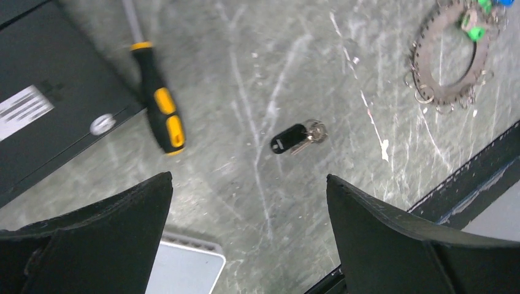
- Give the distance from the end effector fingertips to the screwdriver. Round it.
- about 5 inches
